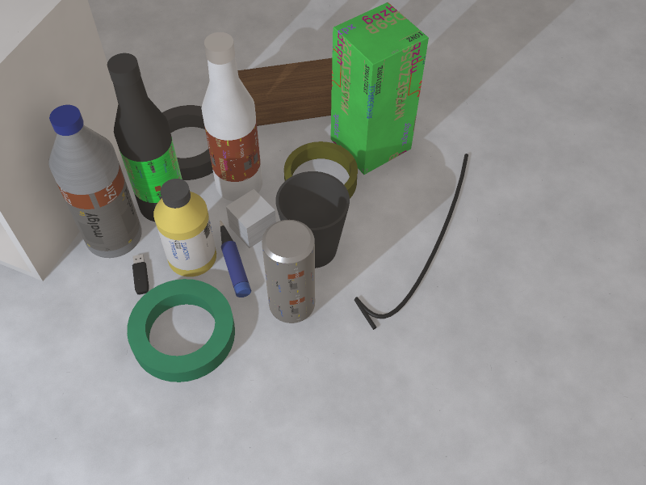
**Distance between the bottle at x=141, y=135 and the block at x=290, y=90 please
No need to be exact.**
roughly 25 centimeters

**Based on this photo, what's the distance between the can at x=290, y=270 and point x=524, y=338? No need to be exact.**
Close to 28 centimeters.

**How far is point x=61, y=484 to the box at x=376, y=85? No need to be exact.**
~54 centimeters

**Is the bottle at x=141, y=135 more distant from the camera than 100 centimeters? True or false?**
False.

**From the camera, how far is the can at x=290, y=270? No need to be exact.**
About 73 centimeters.

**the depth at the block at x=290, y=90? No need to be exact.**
Roughly 95 centimeters.

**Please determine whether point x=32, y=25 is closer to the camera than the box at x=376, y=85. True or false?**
True.

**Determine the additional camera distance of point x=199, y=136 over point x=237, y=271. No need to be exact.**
Around 14 centimeters, I think.

